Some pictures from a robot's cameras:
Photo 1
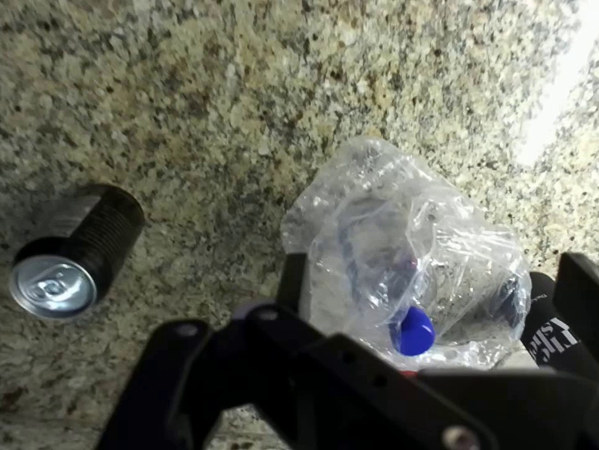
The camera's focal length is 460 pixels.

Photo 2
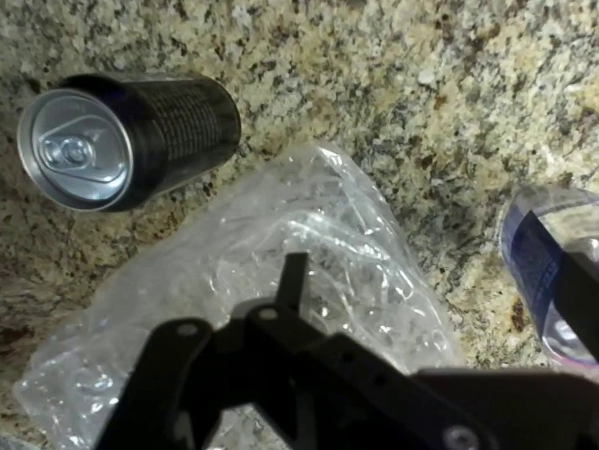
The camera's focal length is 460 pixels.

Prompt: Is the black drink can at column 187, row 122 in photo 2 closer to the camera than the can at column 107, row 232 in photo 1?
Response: yep

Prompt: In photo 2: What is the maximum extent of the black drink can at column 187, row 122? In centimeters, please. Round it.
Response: 12 cm

